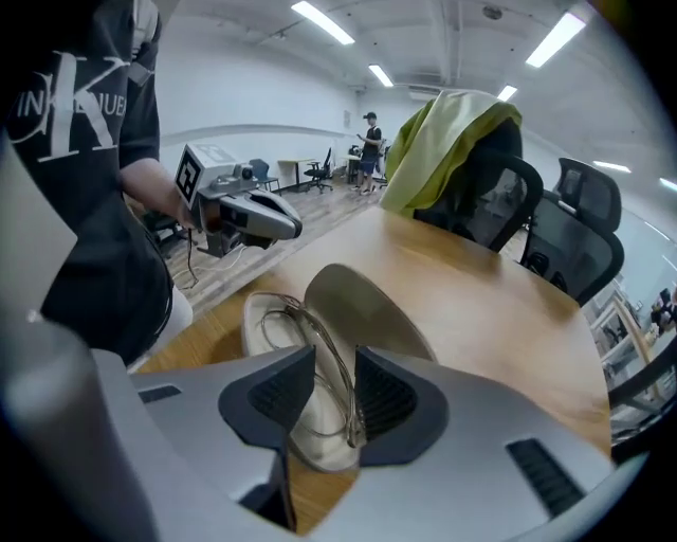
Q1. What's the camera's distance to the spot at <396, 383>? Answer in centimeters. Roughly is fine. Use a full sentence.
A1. The distance from the camera to the spot at <396, 383> is 7 centimeters.

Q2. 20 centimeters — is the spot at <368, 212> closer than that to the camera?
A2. no

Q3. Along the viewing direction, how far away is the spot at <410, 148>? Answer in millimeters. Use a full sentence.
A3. The spot at <410, 148> lies at roughly 400 millimeters from the camera.

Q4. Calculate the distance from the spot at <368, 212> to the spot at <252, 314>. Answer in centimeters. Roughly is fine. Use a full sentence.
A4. The distance of the spot at <368, 212> from the spot at <252, 314> is about 45 centimeters.

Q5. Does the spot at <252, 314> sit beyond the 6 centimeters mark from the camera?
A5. yes

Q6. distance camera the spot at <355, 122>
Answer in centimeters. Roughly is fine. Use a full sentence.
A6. The camera is separated from the spot at <355, 122> by 405 centimeters.

